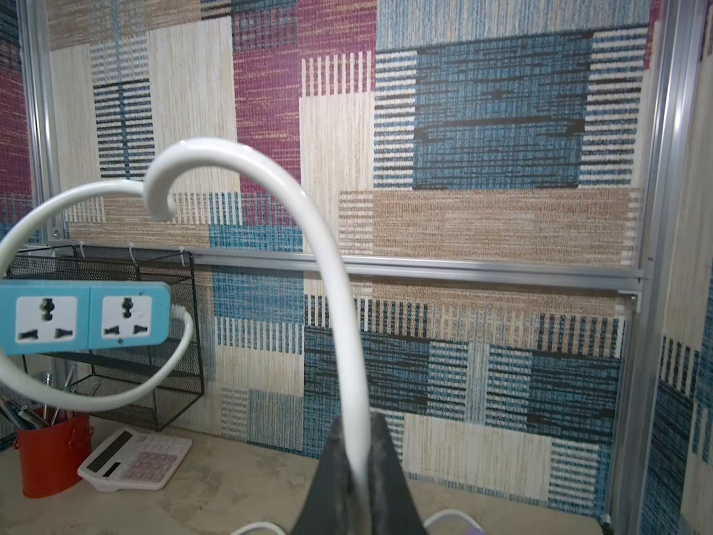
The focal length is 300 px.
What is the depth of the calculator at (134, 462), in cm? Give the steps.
Real size ≈ 15.4 cm
Endpoints: (89, 454), (175, 471)
Size in pixels = sqrt((175 - 89)^2 + (471 - 454)^2) = 88 px
Depth = focal length * real size / size in pixels = 300 * 15.4 / 88 = 52.5 cm
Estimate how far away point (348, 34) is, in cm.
52.7
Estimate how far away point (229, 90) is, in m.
0.592
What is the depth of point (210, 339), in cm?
68.5
